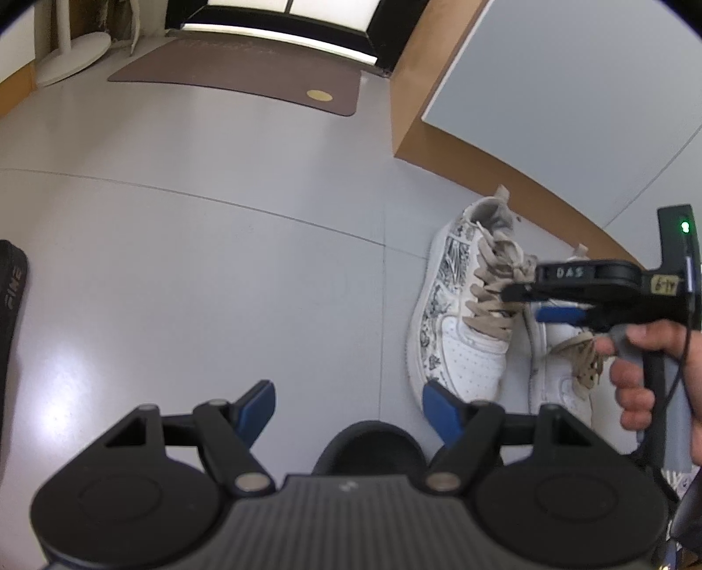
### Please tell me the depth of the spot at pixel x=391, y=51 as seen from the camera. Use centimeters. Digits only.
74.9

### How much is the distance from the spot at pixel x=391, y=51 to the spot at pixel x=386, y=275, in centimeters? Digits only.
81.2

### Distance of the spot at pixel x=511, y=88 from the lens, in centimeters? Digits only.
40.4

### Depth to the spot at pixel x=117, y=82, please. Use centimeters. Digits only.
45.3

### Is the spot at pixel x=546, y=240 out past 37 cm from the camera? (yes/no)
yes

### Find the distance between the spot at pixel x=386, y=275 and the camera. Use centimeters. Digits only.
41.5

